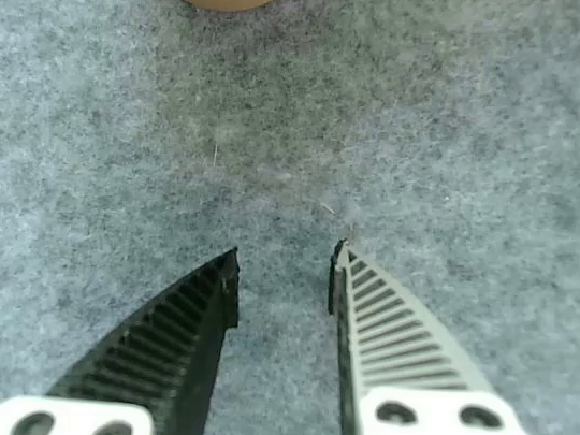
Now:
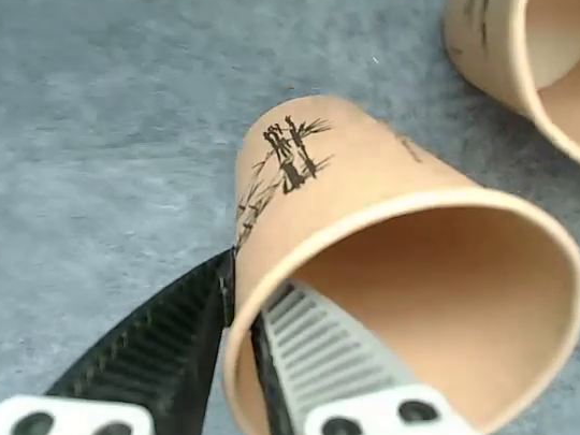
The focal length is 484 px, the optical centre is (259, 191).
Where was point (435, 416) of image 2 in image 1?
on the gripper
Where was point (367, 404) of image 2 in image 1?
on the gripper
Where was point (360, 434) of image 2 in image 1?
on the gripper
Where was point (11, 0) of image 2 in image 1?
out of view
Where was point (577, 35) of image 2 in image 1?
out of view
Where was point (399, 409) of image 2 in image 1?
on the gripper
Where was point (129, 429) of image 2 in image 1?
on the gripper
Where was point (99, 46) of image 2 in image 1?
out of view
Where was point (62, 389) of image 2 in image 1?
on the gripper
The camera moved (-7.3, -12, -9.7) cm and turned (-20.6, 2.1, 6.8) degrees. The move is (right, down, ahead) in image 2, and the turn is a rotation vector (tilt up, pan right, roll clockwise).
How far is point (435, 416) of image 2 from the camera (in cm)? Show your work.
Same point in image 1: it moves with the camera, so can't triangulate
Depth by eye ≈ 7.5 cm
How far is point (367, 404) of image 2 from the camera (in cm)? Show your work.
Same point in image 1: it moves with the camera, so can't triangulate
Depth by eye ≈ 7.7 cm
